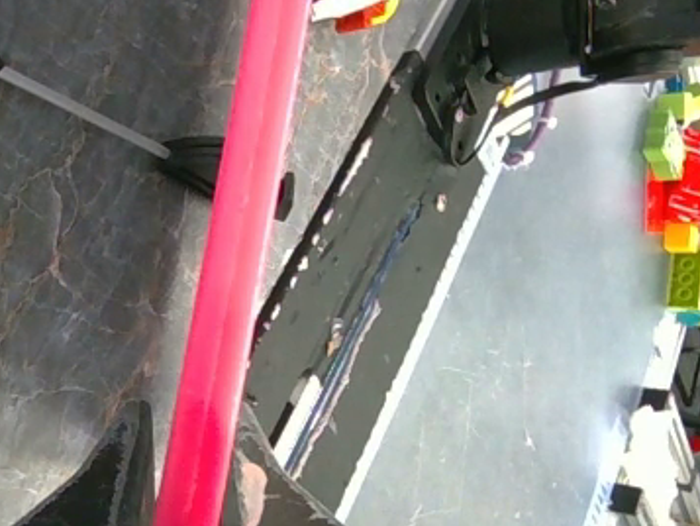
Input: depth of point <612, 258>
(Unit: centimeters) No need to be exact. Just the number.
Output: 83
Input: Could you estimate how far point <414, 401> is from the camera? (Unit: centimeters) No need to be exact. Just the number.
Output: 54
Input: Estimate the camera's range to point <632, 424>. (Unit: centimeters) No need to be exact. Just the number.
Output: 89
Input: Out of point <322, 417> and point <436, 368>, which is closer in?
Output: point <322, 417>
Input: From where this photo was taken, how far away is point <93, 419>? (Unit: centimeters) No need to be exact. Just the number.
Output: 33
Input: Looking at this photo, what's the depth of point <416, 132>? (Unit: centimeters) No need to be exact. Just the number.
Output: 54
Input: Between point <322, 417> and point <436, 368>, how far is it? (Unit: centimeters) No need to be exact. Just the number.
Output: 12
